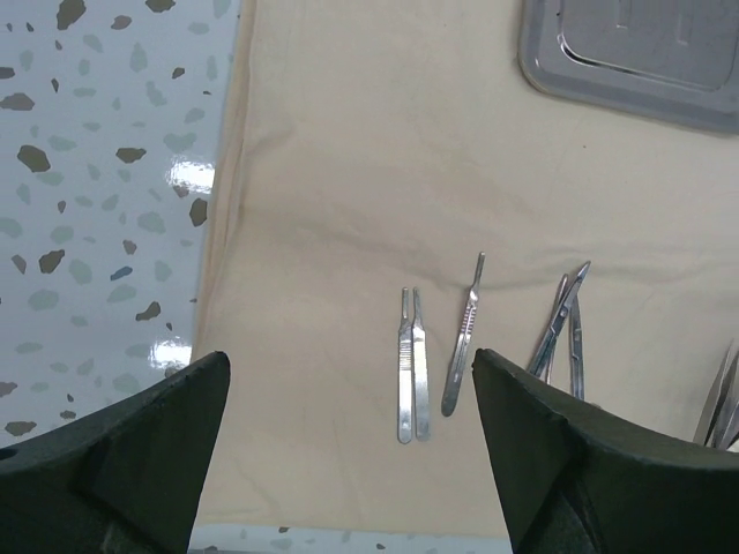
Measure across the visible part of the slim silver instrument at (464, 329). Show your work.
Physical size ≈ 13.7 cm
Opposite edges: (446, 416), (482, 251)
Size in pixels = √((482 − 446)² + (416 − 251)²) = 169 px
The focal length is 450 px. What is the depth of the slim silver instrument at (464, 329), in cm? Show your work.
Depth = focal length × physical size ÷ size in pixels = 450 × 13.7 ÷ 169 = 36.5 cm
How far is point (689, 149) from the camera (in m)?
0.393
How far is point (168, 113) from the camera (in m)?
0.318
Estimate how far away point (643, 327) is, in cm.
39.6
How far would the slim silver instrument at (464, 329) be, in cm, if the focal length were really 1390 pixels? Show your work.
Depth = focal length × physical size ÷ size in pixels = 1390 × 13.7 ÷ 169 = 112.7 cm
